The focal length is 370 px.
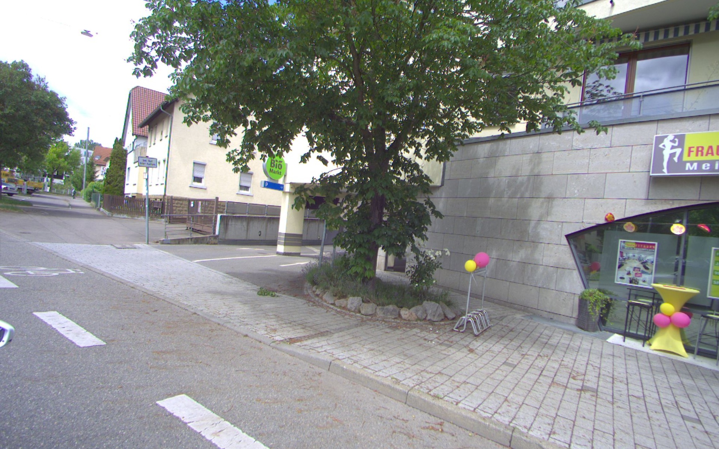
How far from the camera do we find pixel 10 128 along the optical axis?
2073 cm

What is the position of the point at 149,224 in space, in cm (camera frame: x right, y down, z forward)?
(-1263, -60, 2209)

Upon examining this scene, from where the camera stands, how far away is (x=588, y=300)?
7492 millimetres

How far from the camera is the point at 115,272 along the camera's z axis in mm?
7962

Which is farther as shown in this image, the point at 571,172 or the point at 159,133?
the point at 159,133

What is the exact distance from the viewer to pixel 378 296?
24.9 ft

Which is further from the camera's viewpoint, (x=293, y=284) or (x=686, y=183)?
(x=293, y=284)

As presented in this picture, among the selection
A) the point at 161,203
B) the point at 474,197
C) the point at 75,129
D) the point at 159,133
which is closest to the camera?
the point at 474,197

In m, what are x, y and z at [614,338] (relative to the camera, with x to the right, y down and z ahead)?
(4.93, 1.94, 7.19)

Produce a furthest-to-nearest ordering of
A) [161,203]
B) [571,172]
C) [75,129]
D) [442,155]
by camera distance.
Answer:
1. [161,203]
2. [75,129]
3. [571,172]
4. [442,155]

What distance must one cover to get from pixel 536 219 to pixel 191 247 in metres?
11.5

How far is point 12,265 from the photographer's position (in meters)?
7.27

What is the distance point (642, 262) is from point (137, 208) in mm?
28462

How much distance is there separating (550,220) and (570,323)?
88.4 inches

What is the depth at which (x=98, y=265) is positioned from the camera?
27.5ft

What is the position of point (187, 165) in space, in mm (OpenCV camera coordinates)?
(-11746, -4518, 24922)

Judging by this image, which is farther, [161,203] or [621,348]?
[161,203]

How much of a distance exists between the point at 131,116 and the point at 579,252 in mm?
47553

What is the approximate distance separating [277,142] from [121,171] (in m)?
38.5

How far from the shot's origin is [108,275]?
7.49 metres

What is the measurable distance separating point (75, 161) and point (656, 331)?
91.1m

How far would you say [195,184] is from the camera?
2543 cm

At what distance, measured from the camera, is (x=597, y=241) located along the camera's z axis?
26.2 ft
